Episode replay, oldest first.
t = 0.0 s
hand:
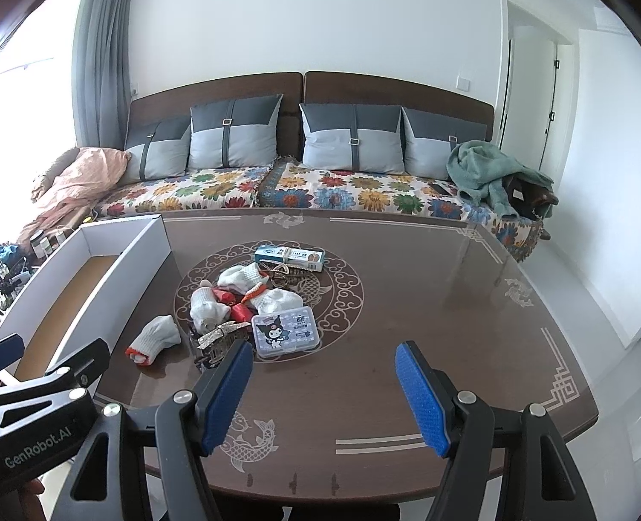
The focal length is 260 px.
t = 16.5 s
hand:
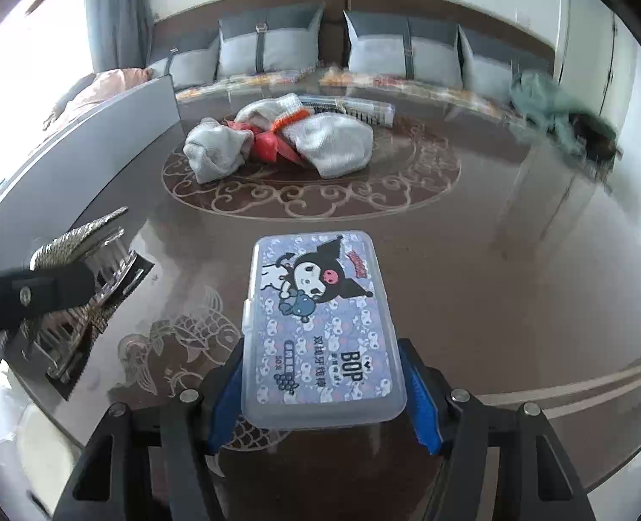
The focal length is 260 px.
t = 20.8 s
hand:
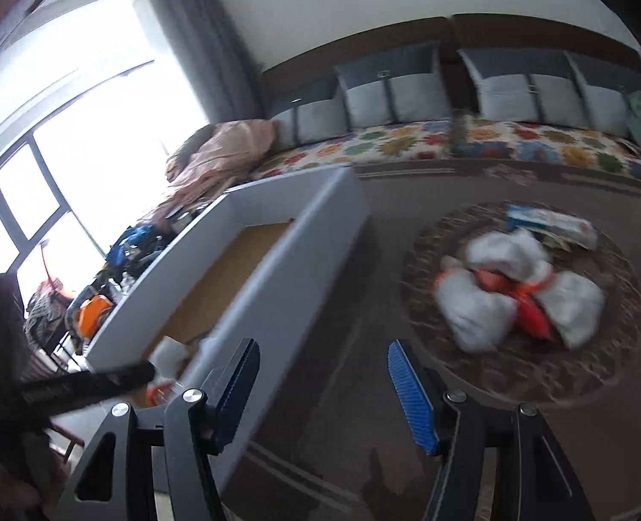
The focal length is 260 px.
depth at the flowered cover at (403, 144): 0.90 metres.
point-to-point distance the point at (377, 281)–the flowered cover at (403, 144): 0.78 metres.
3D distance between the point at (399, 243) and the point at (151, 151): 3.32 metres.
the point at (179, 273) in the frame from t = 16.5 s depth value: 0.16 metres.
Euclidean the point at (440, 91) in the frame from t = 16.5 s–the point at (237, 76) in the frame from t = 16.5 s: 0.98 metres.
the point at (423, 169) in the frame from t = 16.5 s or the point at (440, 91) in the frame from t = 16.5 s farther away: The point at (440, 91) in the frame from t = 16.5 s.
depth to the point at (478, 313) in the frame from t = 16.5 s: 0.13 metres.
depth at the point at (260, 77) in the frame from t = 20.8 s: 1.54 metres.
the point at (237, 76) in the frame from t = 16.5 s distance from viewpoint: 1.06 metres.
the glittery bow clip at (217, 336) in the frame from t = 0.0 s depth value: 0.32 metres.
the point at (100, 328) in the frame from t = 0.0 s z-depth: 0.31 metres.
